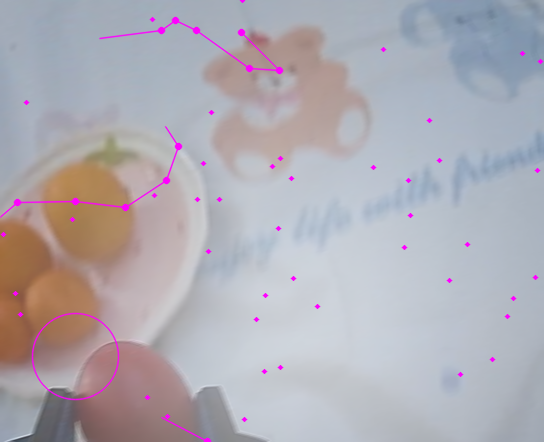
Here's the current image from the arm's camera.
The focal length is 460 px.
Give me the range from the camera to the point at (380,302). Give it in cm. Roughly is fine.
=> 22 centimeters
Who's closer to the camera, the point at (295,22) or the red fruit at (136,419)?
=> the red fruit at (136,419)
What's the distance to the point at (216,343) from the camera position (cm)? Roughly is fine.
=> 24 centimeters
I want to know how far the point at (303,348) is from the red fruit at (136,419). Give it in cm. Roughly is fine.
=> 13 centimeters
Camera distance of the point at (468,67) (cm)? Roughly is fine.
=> 28 centimeters
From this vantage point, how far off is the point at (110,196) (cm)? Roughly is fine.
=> 27 centimeters
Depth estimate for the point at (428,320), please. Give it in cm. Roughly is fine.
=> 21 centimeters
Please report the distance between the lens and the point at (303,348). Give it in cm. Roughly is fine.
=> 22 centimeters
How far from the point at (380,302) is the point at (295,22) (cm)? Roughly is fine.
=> 23 centimeters
